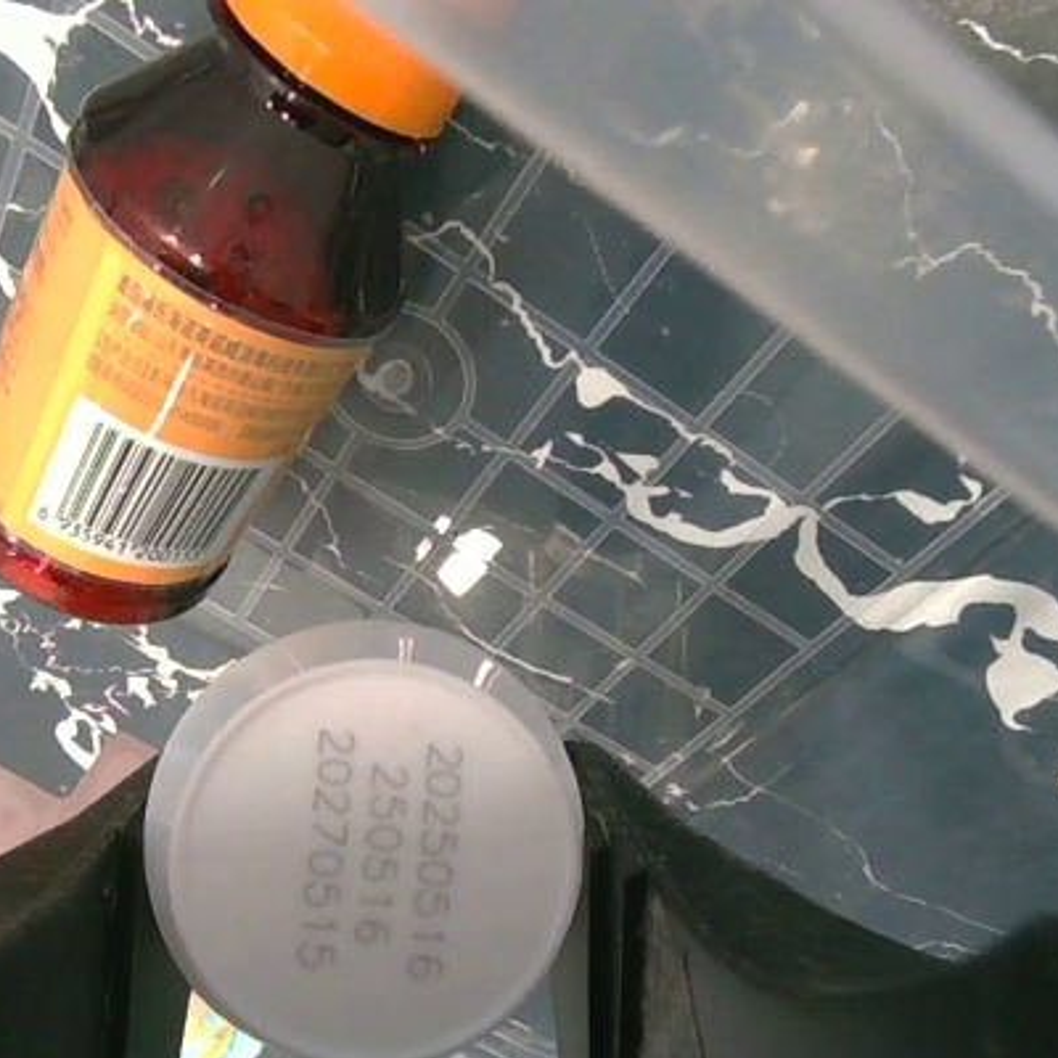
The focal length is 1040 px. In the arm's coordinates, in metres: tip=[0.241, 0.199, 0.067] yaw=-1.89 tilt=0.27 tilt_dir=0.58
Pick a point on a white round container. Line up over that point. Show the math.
White round container: pixel (366, 808)
Spot straight below the gripper: (455, 545)
Gap right in the picture ≈ 0.007 m (as if seen from straight overhead; perspective puts the point's pixel left of the landing spot)
Gap up in the picture ≈ 0.032 m (as if seen from straight overhead; perspective puts the point's pixel below the landing spot)
Picture right, in the arm's axes = (cos(yaw), sin(yaw)) = (cos(-1.89), sin(-1.89)) = (-0.314, -0.949)
Picture up, in the arm's axes = (-sin(yaw), cos(yaw)) = (0.949, -0.314)
Move = gap right × picture right + gap up × picture up = 0.007 × (-0.314, -0.949) + 0.032 × (0.949, -0.314) = (0.028, -0.017) m
Goal = tip + move = (0.241, 0.199) + (0.028, -0.017) = (0.269, 0.182) m
Length of the move = √(0.028² + (-0.017)²) = 0.033 m
Lined up to begin with (within 0.02 m)? 0.033 ≥ 0.02, so no
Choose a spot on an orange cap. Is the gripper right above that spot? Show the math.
Orange cap: pixel (324, 40)
Spot straight below the gripper: (455, 545)
Gap right in the picture ≈ -0.010 m
Gap up in the picture ≈ 0.087 m
Picture right, in the arm's axes = (cos(yaw), sin(yaw)) = (cos(-1.89), sin(-1.89)) = (-0.314, -0.949)
Picture up, in the arm's axes = (-sin(yaw), cos(yaw)) = (0.949, -0.314)
Move = gap right × picture right + gap up × picture up = -0.010 × (-0.314, -0.949) + 0.087 × (0.949, -0.314) = (0.086, -0.018) m
Goal = tip + move = (0.241, 0.199) + (0.086, -0.018) = (0.327, 0.181) m
Length of the move = √(0.086² + (-0.018)²) = 0.088 m
Lined up (within 0.02 m)? 0.088 ≥ 0.02, so no
